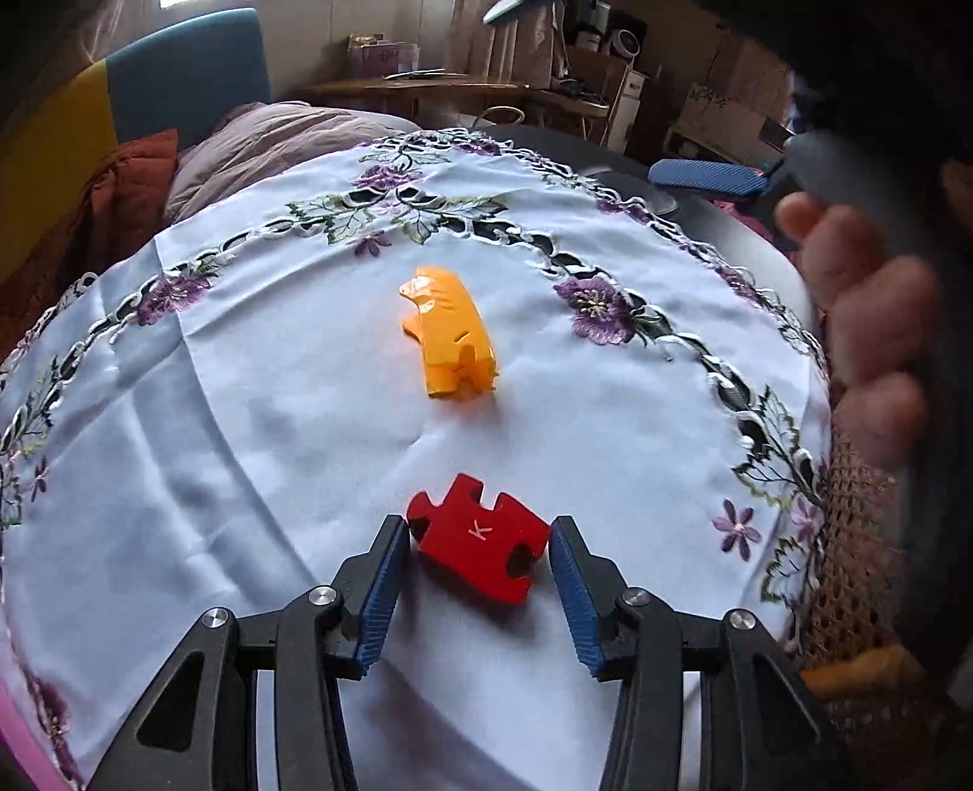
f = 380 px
### In terms of the image's left and right, which way does the white embroidered cloth @ (274,395) go to reach the yellow animal-shaped block @ (449,331)?
Right

### Is the measured width of the yellow animal-shaped block @ (449,331) above 14 mm? Answer yes or no.
Yes

